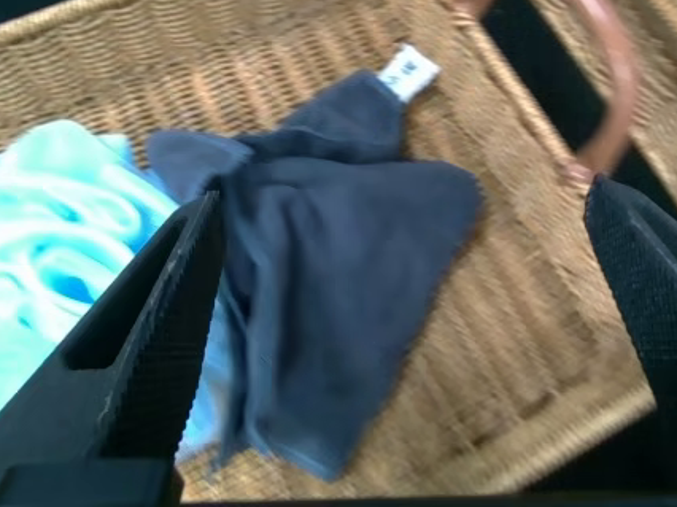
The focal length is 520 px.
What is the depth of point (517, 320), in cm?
28.1
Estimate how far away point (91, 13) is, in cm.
27.3
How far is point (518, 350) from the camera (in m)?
0.275
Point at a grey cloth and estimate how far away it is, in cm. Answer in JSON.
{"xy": [350, 220], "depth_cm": 24.7}
